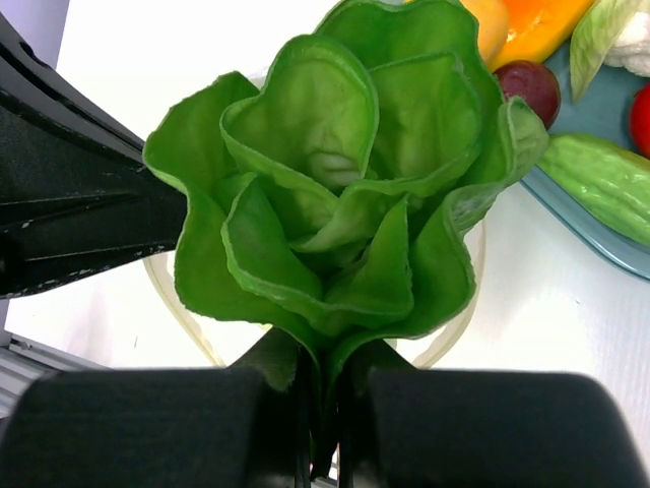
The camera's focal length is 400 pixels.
The green lettuce at (x=325, y=203) and the cucumber at (x=609, y=183) are 25.9 cm apart.
Relative to the camera, pixel (x=442, y=294) sits at a depth of 7.6 cm.
The range from the camera to pixel (x=277, y=341) is 9.6 cm.
The distance between the lens and the green lettuce at (x=325, y=203) is 9.4 cm.
Looking through the camera, the cucumber at (x=609, y=183) is about 26.6 cm away.
The actual distance between pixel (x=277, y=341) and pixel (x=585, y=167) is close to 27.2 cm.
Of pixel (x=585, y=167) and pixel (x=439, y=212), nearest the camera position is pixel (x=439, y=212).
